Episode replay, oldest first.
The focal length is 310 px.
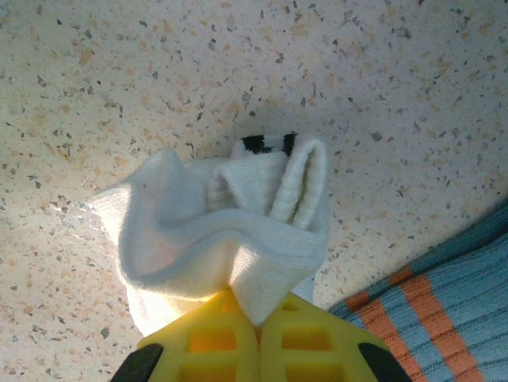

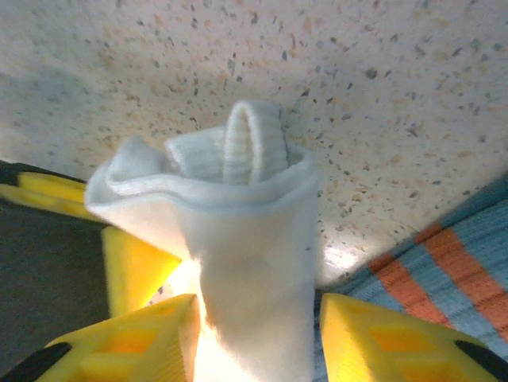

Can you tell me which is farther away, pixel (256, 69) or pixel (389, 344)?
pixel (256, 69)
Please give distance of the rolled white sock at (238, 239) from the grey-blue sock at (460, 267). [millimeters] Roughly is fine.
roughly 75 millimeters
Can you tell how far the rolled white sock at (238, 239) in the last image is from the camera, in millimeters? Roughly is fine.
roughly 95 millimeters
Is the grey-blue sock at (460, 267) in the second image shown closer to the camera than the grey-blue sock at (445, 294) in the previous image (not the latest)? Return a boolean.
true
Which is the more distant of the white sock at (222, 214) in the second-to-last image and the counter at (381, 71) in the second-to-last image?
the counter
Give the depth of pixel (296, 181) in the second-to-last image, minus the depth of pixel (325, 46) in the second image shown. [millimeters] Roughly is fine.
-24 millimeters
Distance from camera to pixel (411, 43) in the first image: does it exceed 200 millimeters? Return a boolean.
false
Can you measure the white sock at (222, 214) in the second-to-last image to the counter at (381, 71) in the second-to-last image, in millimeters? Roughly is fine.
roughly 81 millimeters
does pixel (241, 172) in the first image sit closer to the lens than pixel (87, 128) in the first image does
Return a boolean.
true
